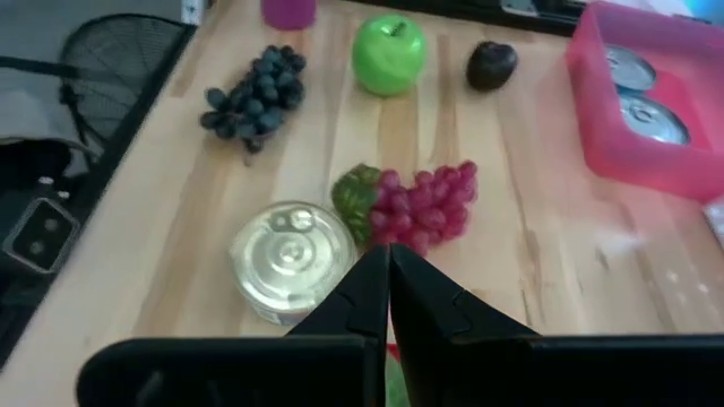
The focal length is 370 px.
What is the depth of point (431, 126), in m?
0.41
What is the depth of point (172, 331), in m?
0.26
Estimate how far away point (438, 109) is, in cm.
42.1
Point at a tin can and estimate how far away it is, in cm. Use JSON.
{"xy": [292, 252], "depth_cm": 26.2}
